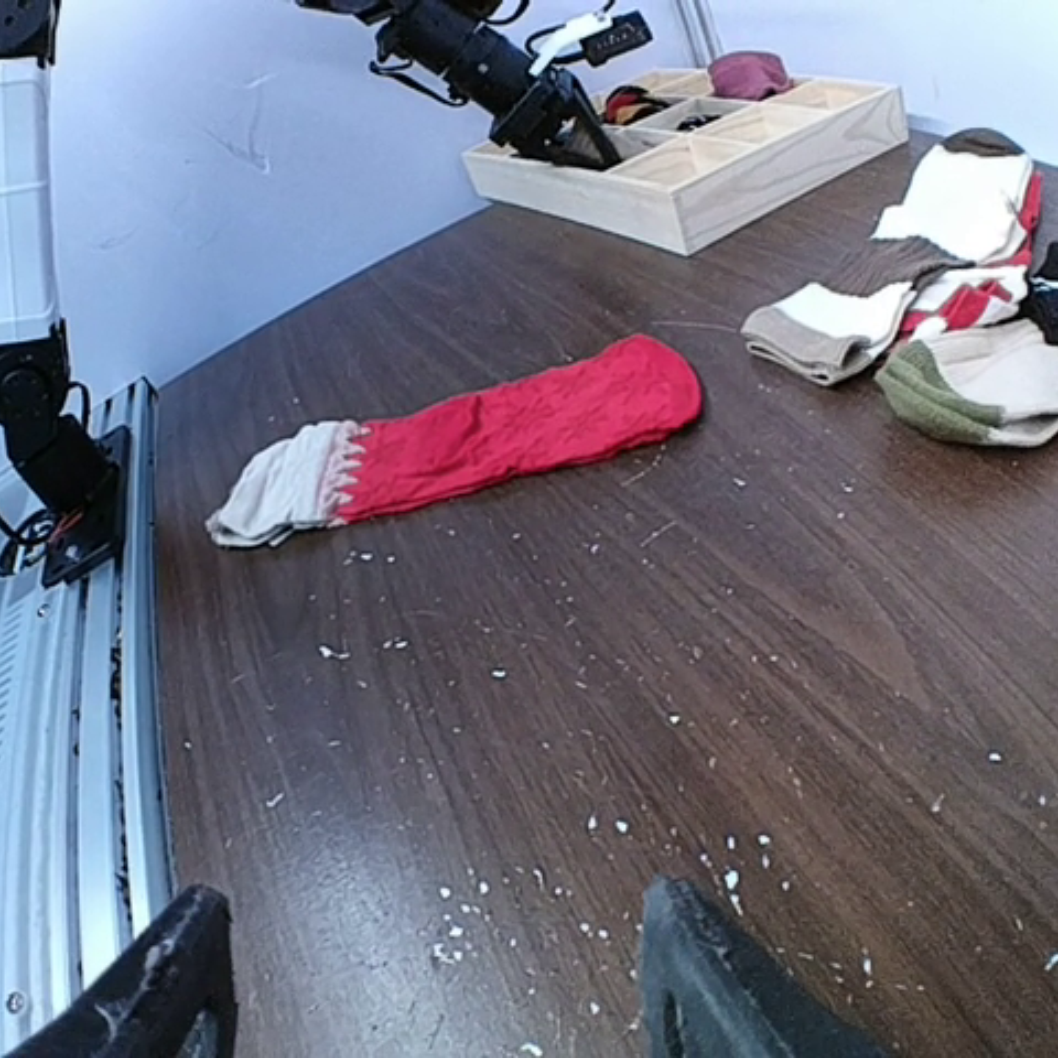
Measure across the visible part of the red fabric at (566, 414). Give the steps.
Actual size: about 18.9 cm
Endpoints: (352, 485), (693, 373)
Size in the image = sqrt((693 - 352)^2 + (485 - 373)^2) = 359 px
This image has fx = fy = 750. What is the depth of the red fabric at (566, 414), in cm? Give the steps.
Distance from the camera = focal length * actual size / size in the image = 750 * 18.9 / 359 = 39.5 cm
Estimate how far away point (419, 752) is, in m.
0.27
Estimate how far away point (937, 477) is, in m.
0.25
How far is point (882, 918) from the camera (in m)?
0.16
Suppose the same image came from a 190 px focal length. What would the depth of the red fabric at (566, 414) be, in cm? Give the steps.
Distance from the camera = focal length * actual size / size in the image = 190 * 18.9 / 359 = 10.0 cm
